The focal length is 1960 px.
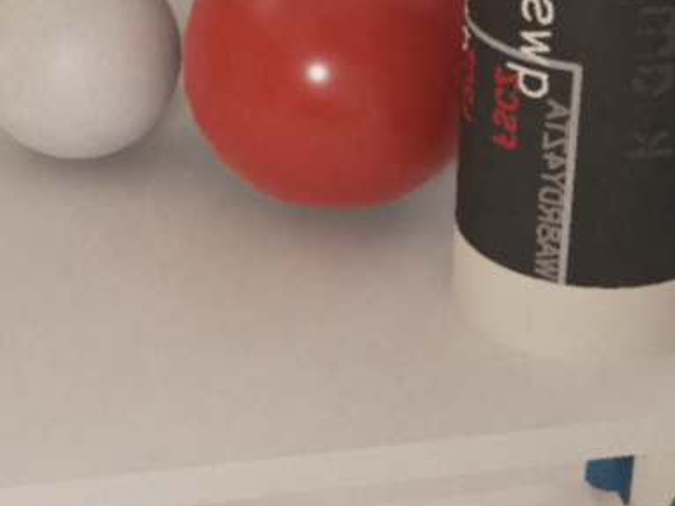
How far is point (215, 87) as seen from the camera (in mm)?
361

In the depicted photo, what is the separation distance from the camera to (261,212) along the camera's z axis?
0.38 m

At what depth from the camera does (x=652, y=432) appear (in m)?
0.33

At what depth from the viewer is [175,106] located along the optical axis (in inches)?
16.74

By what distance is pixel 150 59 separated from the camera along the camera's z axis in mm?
383

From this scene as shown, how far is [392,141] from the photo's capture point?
35.8 centimetres
